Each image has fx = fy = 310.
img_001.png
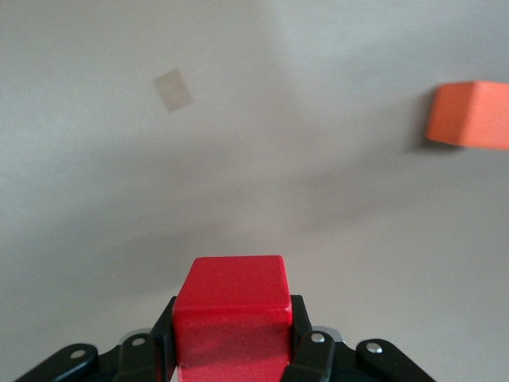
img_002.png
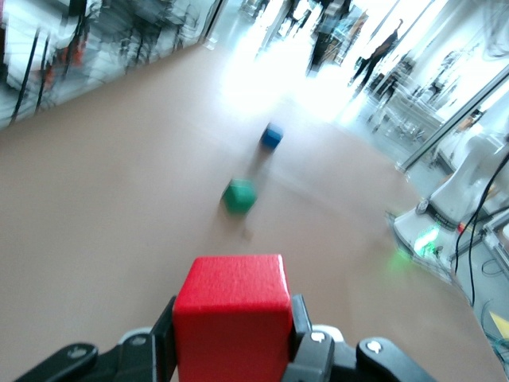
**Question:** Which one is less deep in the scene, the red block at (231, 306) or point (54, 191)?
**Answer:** Should be the red block at (231, 306).

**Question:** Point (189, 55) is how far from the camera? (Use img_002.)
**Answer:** 122 centimeters from the camera.

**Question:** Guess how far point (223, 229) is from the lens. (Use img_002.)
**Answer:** The depth is 61 centimeters.

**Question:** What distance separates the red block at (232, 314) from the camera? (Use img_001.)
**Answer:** It's roughly 12 centimeters from the lens.

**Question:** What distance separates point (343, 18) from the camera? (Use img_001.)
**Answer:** About 25 centimeters.

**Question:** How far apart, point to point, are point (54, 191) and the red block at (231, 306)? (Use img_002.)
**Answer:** About 47 centimeters.

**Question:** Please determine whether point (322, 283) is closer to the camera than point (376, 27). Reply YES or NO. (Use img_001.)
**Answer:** NO

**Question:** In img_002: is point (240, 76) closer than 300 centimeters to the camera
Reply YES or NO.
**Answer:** YES

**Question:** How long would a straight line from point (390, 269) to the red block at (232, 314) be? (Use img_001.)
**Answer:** Roughly 25 centimeters.

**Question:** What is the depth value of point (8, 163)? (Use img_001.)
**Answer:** I'd estimate 26 centimeters.

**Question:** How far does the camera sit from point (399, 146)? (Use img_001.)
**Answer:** The depth is 28 centimeters.

